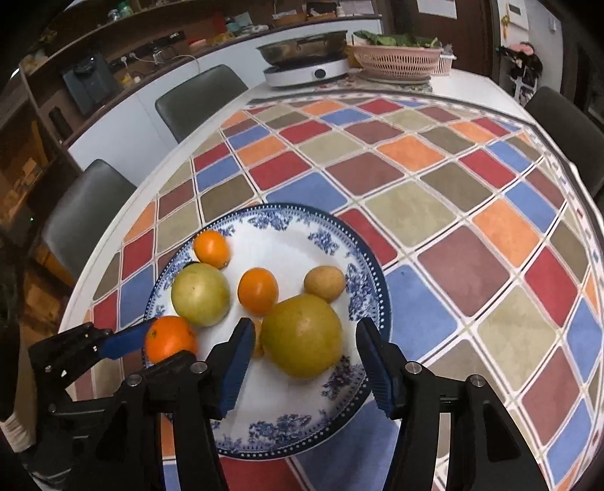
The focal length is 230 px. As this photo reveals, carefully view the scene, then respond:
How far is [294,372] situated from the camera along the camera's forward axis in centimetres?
11.7

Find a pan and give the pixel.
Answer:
(305, 50)

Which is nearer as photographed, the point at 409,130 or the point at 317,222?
the point at 317,222

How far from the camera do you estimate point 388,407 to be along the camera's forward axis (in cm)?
6.4

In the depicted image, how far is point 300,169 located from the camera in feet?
0.888

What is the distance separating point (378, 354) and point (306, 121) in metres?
0.385

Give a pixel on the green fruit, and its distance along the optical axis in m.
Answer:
(200, 295), 0.150 m

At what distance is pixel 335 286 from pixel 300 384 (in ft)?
0.231

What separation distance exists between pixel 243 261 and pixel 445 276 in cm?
17.4

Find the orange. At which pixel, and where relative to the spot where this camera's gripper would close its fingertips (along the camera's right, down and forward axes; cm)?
[171, 338], offset (-8.7, 1.3, -0.4)

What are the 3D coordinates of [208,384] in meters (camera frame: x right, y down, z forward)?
(-0.034, 0.044, 0.069)

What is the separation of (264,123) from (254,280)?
36.2cm

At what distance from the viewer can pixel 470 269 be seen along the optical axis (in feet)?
0.514

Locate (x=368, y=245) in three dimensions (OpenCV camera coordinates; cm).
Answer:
(5.3, -1.2, 19.1)

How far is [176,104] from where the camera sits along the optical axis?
560 millimetres

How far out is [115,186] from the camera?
1.864 ft

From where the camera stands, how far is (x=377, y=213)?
207 mm

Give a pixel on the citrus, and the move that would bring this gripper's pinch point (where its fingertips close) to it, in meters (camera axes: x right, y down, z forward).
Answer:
(302,336), offset (-0.003, 0.002, -0.016)

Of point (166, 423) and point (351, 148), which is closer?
point (166, 423)

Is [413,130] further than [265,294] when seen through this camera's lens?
Yes

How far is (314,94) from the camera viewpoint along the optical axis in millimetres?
442

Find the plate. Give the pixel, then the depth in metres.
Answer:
[362, 272], 0.164 metres
